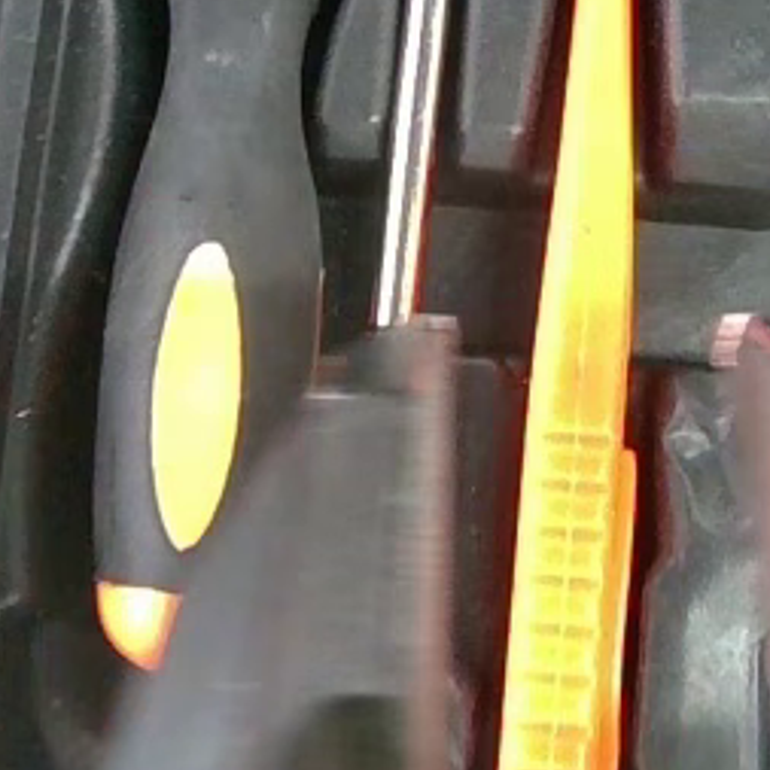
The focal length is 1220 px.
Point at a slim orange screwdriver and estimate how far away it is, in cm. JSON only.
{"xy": [576, 476], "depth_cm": 12.3}
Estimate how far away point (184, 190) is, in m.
0.129
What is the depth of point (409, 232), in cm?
13.6
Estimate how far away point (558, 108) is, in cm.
14.1
